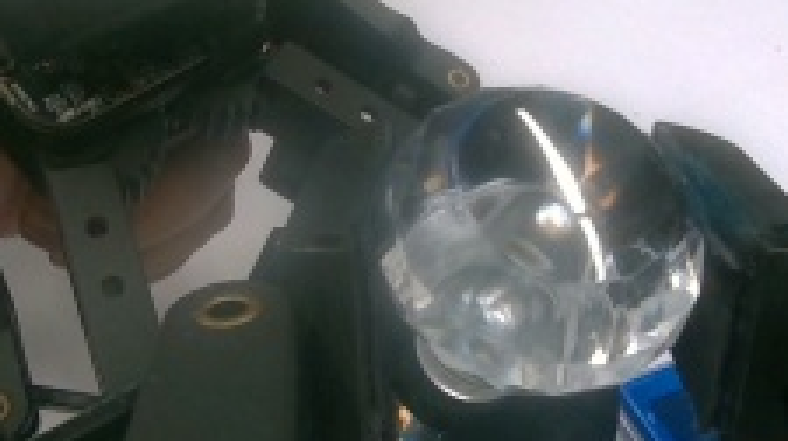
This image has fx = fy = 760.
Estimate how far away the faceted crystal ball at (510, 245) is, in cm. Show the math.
Physical size: about 3.4 cm
Edge pixels: (383, 245), (702, 245)
Size in pixels = 702 - 383 = 319 px
Depth = focal length * physical size / size in pixels = 760 * 3.4 / 319 = 8.1 cm
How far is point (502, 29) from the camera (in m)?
0.430
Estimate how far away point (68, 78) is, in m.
0.119
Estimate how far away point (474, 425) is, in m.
0.094
